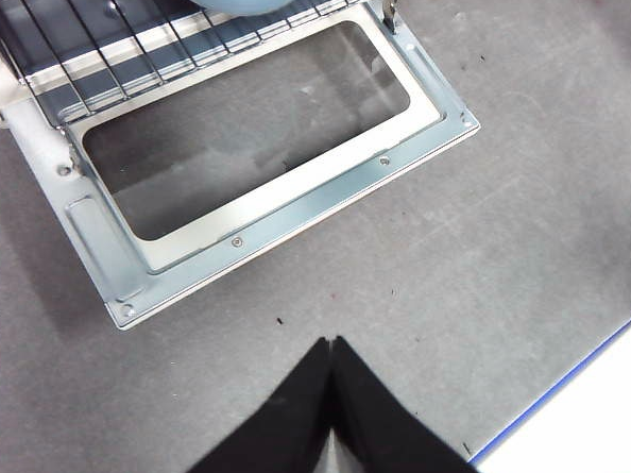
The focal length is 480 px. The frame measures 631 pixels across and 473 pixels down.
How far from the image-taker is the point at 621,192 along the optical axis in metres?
0.426

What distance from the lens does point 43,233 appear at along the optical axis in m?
0.343

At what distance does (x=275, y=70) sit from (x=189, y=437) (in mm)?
289

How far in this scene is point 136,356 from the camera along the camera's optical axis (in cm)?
32.9

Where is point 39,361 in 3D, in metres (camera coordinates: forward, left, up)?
(0.320, 0.178, -0.081)

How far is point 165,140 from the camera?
37.5 cm

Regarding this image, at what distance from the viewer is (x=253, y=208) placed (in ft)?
1.080

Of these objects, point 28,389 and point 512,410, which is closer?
point 28,389

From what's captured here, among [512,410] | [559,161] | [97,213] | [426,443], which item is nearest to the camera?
[426,443]

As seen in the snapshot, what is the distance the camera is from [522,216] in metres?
0.404

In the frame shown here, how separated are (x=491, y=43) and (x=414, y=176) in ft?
0.545

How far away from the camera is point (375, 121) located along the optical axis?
0.410 m

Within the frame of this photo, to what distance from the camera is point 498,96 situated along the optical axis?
0.437 meters

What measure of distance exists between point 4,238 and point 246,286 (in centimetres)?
16.6

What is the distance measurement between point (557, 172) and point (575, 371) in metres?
0.170

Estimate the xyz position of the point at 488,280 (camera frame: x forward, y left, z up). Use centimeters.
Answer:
(38.3, -13.8, -3.5)

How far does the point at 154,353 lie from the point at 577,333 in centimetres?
32.1

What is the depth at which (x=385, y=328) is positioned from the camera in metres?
0.359

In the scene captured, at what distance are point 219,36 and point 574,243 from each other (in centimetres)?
33.0

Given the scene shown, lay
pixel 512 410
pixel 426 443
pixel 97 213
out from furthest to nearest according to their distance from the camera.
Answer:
pixel 512 410 > pixel 97 213 > pixel 426 443

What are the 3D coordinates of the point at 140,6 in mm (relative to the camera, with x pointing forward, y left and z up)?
(322, 115, 151)

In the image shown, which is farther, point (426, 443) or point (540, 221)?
point (540, 221)
